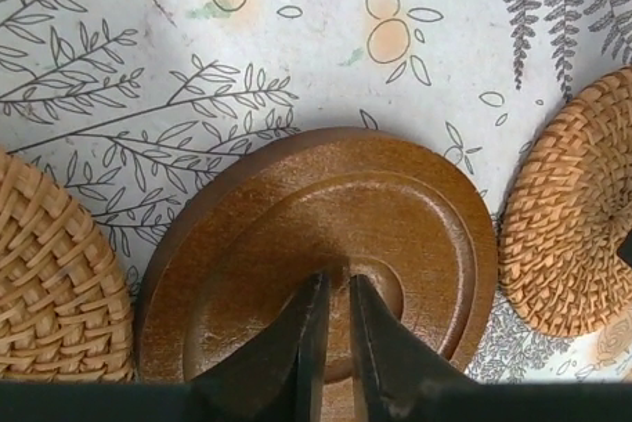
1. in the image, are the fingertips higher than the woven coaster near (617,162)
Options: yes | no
no
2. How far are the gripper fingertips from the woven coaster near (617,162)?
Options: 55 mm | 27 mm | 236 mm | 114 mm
114 mm
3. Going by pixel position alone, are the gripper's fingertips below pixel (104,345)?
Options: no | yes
no
